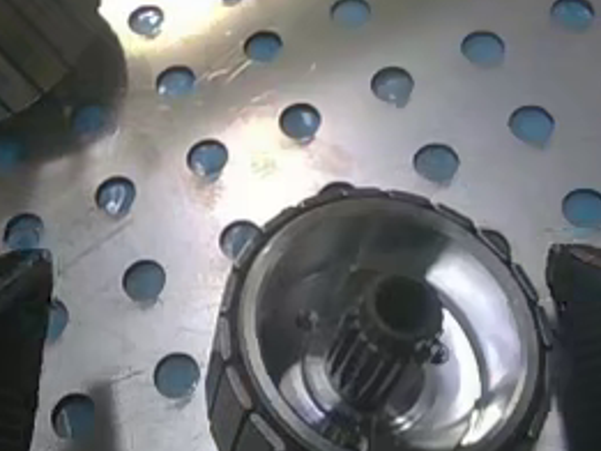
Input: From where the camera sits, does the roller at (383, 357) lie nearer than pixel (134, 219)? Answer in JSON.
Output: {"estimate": true}
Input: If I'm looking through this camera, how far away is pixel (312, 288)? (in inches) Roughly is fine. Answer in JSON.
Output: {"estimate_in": 4}
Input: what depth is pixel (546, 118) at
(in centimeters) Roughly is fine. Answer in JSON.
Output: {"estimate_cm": 13}
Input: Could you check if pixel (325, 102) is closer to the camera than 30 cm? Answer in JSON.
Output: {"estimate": true}
